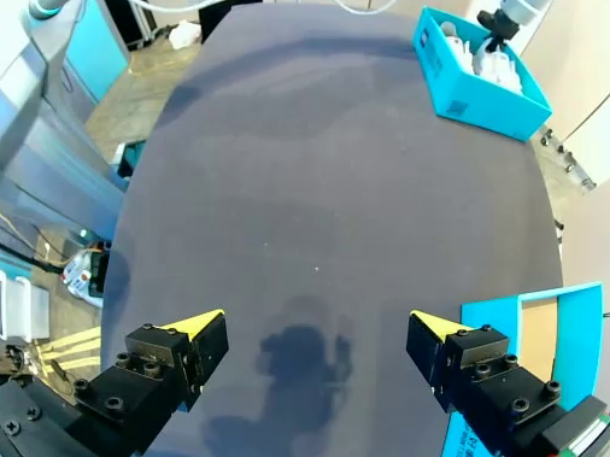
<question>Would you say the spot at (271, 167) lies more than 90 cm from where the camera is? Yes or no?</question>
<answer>no</answer>
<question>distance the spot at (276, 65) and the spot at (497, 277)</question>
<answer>Roughly 67.5 cm in a straight line.</answer>
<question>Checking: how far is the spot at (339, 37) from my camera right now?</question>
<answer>It's about 57.9 cm away.</answer>
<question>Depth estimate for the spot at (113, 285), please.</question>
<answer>Roughly 37.0 cm.</answer>
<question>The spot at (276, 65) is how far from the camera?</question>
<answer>Somewhere near 53.3 cm.</answer>
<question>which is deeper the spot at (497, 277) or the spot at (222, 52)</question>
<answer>I'd go with the spot at (222, 52).</answer>
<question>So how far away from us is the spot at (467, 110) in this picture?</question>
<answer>Roughly 43.7 cm.</answer>
